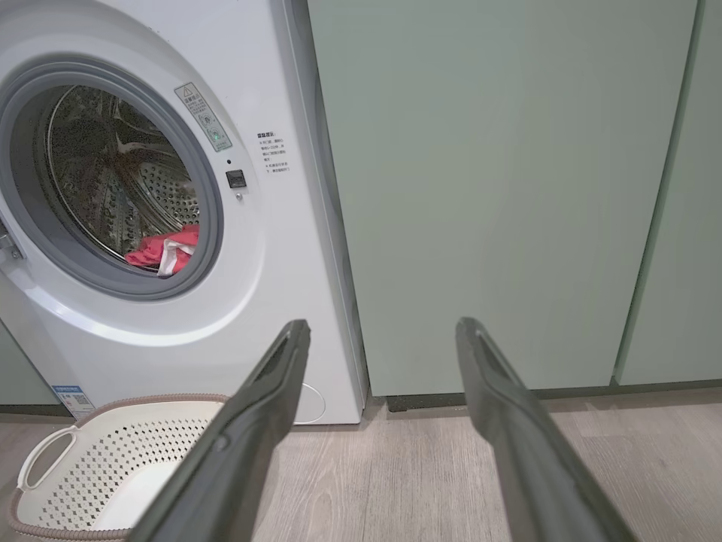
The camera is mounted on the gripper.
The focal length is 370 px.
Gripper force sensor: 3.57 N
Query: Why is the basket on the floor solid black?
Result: It isn't black; the basket is cream with a brownish rim.
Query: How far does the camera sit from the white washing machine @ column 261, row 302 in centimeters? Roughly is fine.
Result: The white washing machine @ column 261, row 302 has a depth from the camera of 60 cm.
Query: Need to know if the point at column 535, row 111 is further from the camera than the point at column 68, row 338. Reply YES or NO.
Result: NO.
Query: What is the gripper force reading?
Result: 3.57 N
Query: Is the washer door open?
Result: Yes, it's open.
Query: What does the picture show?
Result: A gripper faces a white front-loading washing machine with red and white fabric inside, beside pale green cabinet panels and a cream laundry basket on a wood-look floor.
